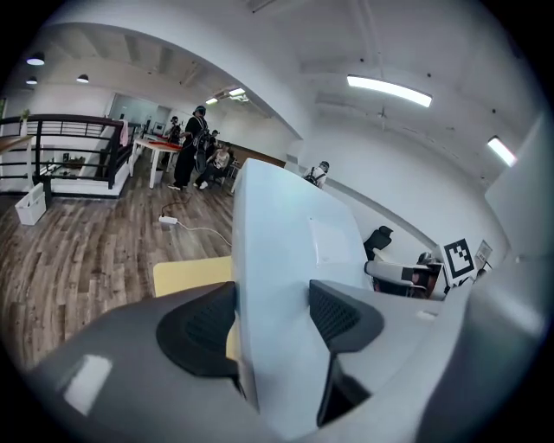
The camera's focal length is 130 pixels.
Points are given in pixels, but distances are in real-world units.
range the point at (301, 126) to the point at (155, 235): 3.79m
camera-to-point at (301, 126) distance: 2.97m
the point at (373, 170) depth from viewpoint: 2.45m
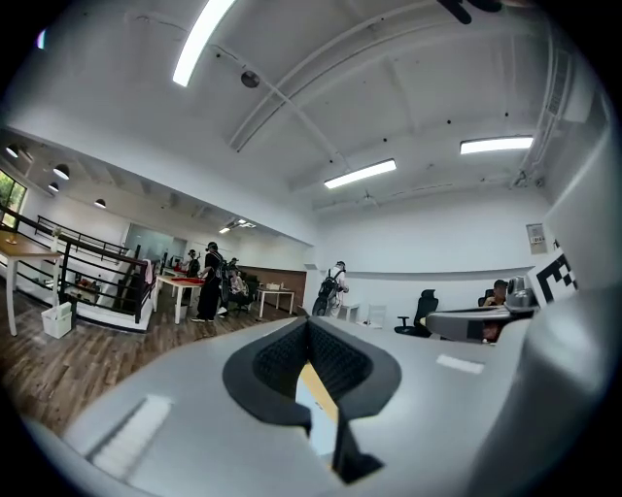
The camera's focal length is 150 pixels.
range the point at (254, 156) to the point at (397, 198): 3.48m
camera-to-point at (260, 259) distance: 6.48m
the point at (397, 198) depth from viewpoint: 3.13m
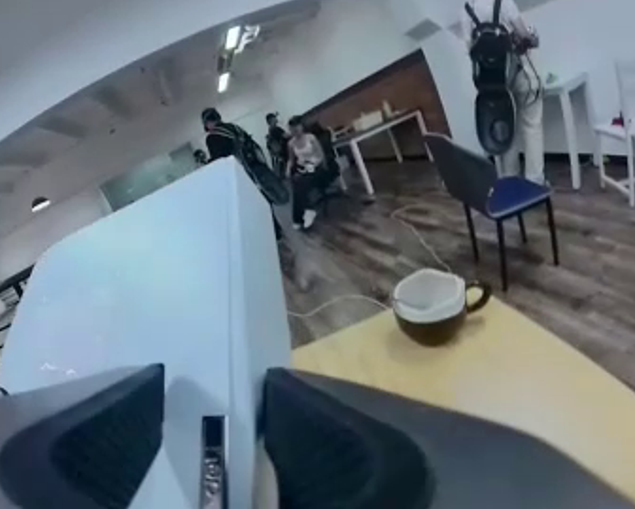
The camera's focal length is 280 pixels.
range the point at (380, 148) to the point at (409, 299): 5.28m
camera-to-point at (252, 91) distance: 5.22m
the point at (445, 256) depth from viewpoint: 2.01m
